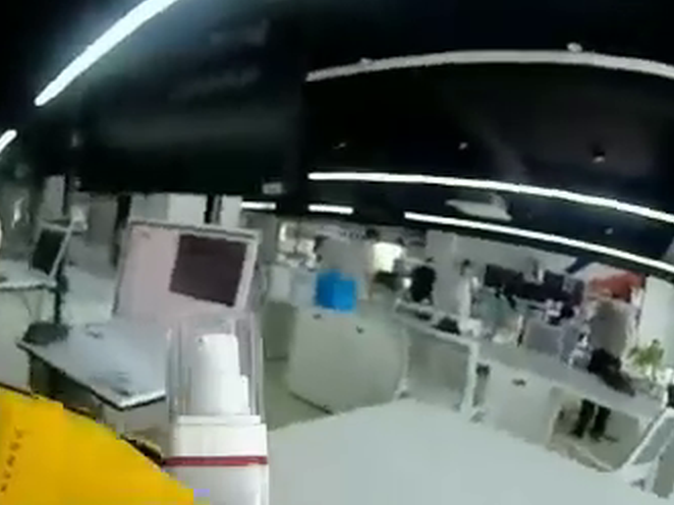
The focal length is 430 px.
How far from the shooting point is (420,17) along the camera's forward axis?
264.0 centimetres

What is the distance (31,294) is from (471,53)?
302.6 centimetres

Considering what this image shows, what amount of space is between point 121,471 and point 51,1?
3.287 m

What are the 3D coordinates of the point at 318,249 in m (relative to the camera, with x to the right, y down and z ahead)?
(-0.230, -0.038, 5.478)

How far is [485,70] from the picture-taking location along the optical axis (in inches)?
119.05

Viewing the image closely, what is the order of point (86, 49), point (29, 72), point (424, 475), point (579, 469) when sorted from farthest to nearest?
point (29, 72) > point (86, 49) > point (579, 469) > point (424, 475)

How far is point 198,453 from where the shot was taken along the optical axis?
9.6 cm

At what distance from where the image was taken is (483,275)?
5.619 metres

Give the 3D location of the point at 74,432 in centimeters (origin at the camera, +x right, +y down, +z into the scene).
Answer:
(-5.9, 4.0, 7.8)

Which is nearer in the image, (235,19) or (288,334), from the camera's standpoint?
(235,19)

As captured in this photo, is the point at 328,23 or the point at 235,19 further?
the point at 328,23

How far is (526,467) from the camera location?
87.2 centimetres

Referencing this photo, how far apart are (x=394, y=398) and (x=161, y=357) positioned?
1.753m

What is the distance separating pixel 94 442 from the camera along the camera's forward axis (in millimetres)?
80

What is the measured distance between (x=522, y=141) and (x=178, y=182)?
13.153 ft

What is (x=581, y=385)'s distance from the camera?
2274 mm

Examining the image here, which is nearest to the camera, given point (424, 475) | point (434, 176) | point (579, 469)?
point (424, 475)

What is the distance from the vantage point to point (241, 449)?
0.099m

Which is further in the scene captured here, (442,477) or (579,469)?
(579,469)

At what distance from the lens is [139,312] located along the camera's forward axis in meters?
0.808

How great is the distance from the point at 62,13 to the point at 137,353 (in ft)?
9.668

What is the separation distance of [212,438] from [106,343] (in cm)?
72.3

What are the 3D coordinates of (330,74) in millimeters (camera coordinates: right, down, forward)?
(27, -1494, 3414)
